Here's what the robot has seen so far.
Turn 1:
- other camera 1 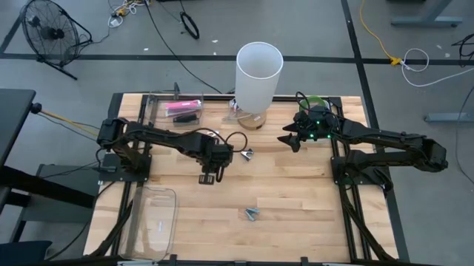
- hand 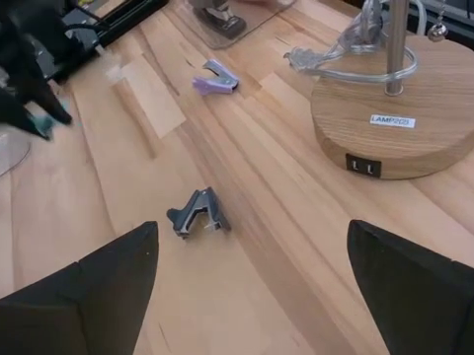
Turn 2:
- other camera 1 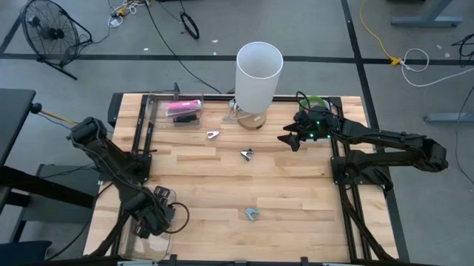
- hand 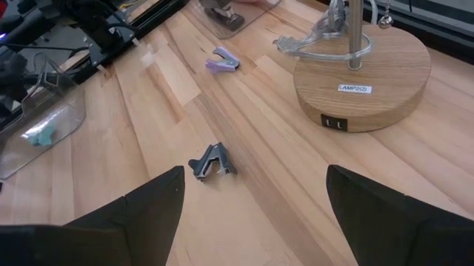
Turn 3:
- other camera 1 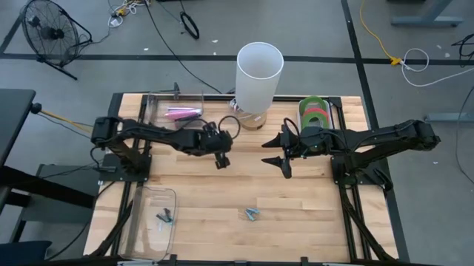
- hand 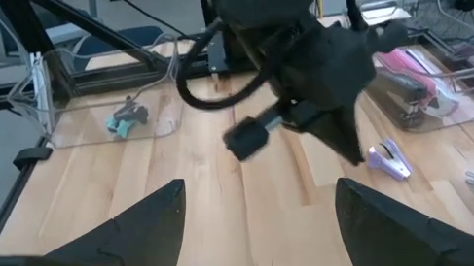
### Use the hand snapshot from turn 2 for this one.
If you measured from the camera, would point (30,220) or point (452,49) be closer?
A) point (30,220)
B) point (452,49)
B)

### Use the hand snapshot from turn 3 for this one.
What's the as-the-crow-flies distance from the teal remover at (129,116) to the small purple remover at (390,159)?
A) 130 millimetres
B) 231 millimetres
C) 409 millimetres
C)

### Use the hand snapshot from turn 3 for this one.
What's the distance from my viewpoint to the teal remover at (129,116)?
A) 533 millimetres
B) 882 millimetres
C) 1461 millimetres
A)

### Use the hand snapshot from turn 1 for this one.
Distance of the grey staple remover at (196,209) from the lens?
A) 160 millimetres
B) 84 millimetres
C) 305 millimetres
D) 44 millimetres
C)

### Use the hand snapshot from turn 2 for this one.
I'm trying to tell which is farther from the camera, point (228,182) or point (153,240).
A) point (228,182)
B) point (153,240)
A)

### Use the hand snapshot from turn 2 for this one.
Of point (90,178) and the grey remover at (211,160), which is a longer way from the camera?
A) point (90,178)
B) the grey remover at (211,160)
A)

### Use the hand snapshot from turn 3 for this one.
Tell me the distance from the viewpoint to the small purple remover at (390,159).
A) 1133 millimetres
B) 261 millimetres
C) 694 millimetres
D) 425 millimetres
D)

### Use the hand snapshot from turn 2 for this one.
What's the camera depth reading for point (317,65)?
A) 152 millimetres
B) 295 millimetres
B)

